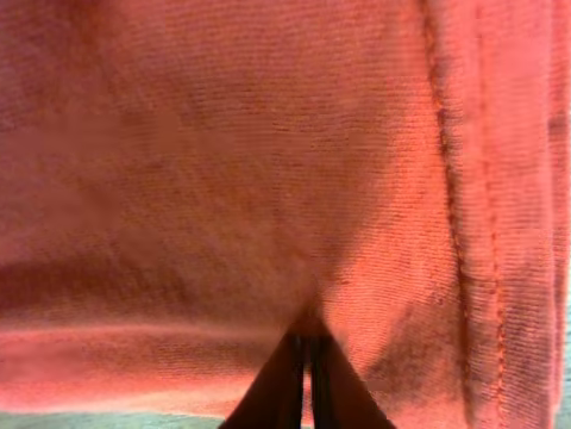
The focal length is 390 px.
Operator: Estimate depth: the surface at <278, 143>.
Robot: Maybe 6.8 cm.
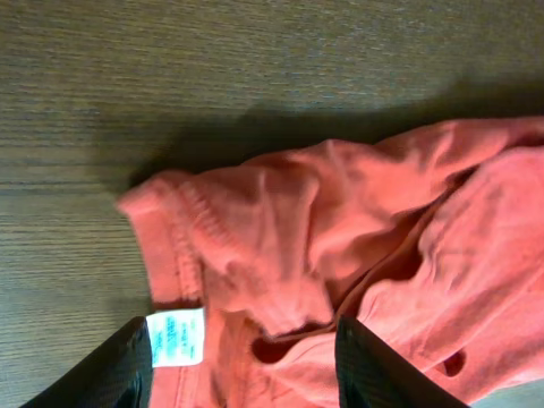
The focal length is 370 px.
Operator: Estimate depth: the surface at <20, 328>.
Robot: Maybe 15.8 cm.
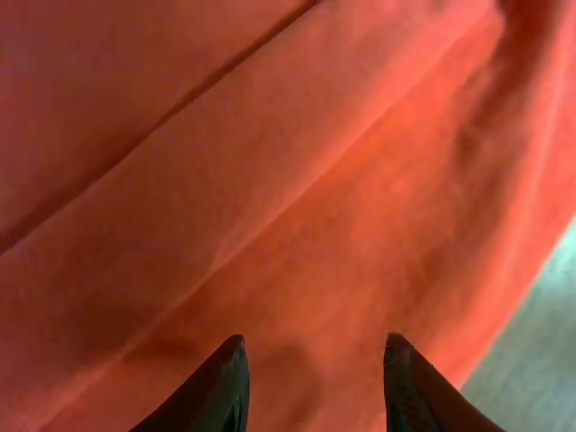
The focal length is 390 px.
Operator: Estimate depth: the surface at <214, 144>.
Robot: Maybe 11.7 cm.
